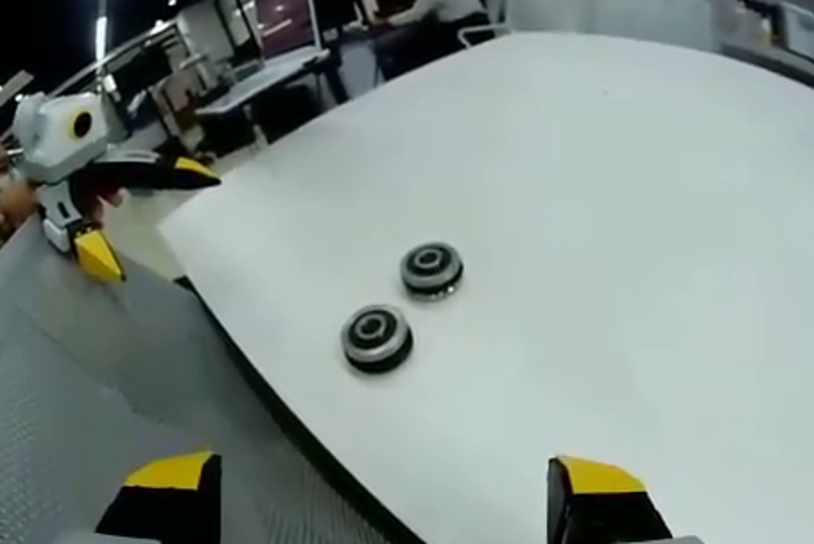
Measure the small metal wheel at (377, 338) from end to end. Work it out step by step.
Actual size ~ 4.2 cm
Opposite edges: (345, 355), (408, 323)
Apparent size = sqrt((408 - 345)**2 + (355 - 323)**2) = 71 px
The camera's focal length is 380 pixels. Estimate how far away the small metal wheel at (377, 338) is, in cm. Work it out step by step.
Distance from the camera = focal length * actual size / apparent size = 380 * 4.2 / 71 = 22.5 cm
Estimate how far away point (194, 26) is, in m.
4.051
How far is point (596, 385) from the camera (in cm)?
17.3
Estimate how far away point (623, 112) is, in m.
0.398
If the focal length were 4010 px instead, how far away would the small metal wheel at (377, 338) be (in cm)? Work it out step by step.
Distance from the camera = focal length * actual size / apparent size = 4010 * 4.2 / 71 = 237.2 cm
